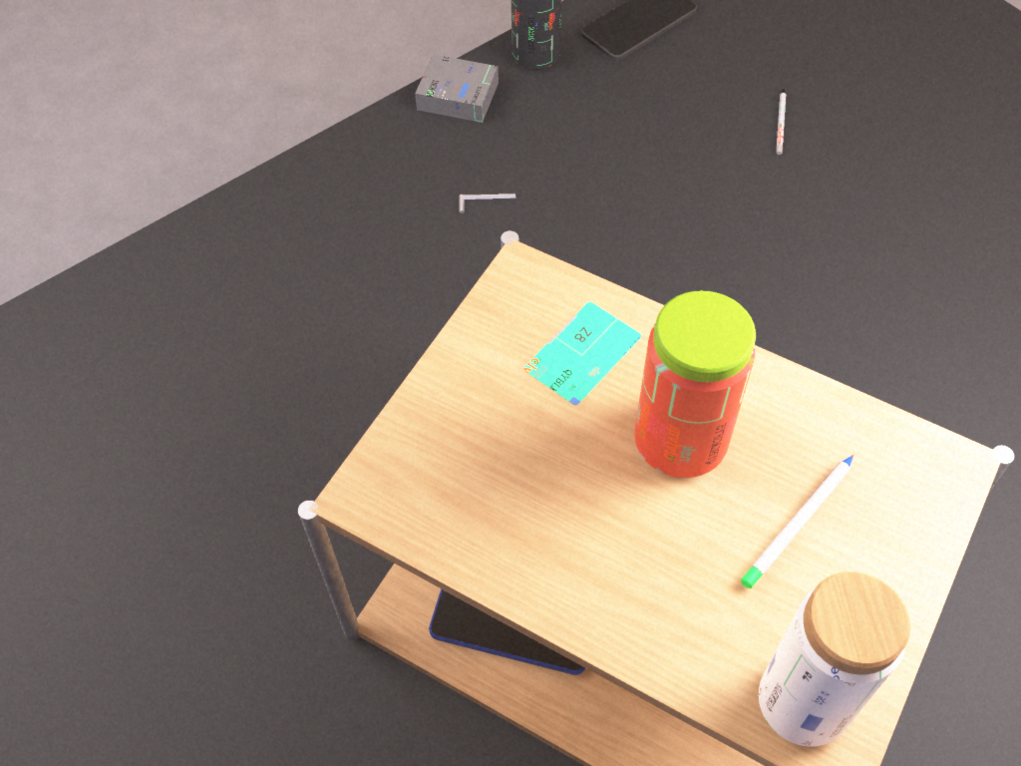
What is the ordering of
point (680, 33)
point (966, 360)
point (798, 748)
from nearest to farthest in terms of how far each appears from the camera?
point (798, 748) → point (966, 360) → point (680, 33)

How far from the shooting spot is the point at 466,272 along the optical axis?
1271mm

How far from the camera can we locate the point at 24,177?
232.5 centimetres

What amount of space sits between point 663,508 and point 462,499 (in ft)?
0.481

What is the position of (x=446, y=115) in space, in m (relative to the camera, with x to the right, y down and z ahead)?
(-0.078, -0.326, 1.400)

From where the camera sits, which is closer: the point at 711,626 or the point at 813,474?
the point at 711,626

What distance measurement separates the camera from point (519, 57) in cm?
142.9

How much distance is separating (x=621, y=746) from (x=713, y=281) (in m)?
0.521

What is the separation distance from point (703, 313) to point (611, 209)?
0.587 metres

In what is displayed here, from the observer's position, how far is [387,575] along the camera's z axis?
1064 mm

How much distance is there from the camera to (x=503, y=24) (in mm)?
2552

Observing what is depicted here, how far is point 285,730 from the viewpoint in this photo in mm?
1002

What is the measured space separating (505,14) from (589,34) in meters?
1.173

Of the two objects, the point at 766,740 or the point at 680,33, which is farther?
the point at 680,33

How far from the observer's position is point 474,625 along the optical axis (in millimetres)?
1029

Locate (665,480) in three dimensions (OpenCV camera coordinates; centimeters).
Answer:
(11.4, 7.2, 84.7)

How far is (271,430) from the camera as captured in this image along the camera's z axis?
1.166m
